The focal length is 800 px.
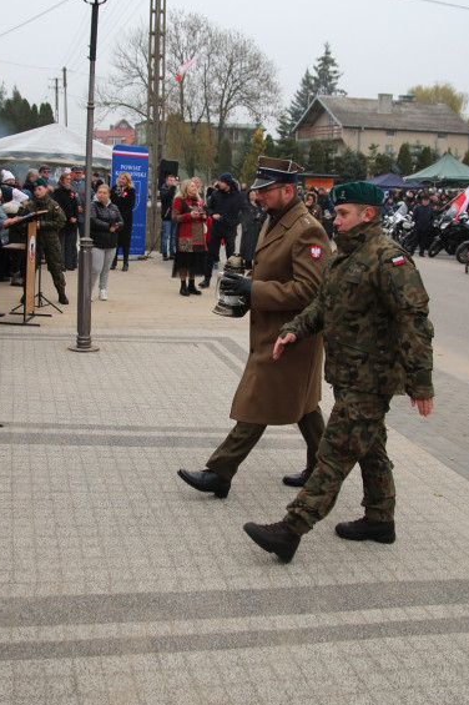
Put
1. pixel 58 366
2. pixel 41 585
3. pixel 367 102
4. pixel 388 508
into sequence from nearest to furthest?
pixel 41 585, pixel 388 508, pixel 58 366, pixel 367 102

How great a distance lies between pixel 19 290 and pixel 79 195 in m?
2.89

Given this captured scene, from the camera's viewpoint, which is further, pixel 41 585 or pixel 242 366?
pixel 242 366

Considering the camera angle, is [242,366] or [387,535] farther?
[242,366]

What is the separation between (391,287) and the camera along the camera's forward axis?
352 centimetres

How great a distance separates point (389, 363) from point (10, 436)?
2.90 metres

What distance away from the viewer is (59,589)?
11.5 feet

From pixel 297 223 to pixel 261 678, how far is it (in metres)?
2.21

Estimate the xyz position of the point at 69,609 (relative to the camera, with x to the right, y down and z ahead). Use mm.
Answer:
(-684, 1060, 3353)

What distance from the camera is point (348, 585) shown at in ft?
12.3

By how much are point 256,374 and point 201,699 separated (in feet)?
5.98

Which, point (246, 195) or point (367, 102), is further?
point (367, 102)

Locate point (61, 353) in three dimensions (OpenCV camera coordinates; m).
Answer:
(-1.76, 0.01, 8.14)

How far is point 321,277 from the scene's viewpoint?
413cm

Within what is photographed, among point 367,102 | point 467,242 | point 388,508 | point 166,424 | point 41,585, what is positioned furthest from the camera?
point 367,102

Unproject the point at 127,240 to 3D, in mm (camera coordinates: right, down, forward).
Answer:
(-2087, -2198, 15576)

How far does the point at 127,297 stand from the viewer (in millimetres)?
12246

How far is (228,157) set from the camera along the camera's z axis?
206 feet

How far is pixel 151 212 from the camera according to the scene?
65.1 feet

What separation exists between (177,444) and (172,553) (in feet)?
5.42

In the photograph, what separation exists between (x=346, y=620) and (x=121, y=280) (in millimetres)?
11427

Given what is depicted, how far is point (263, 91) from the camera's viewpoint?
61351 millimetres

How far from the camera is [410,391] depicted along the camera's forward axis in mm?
3532
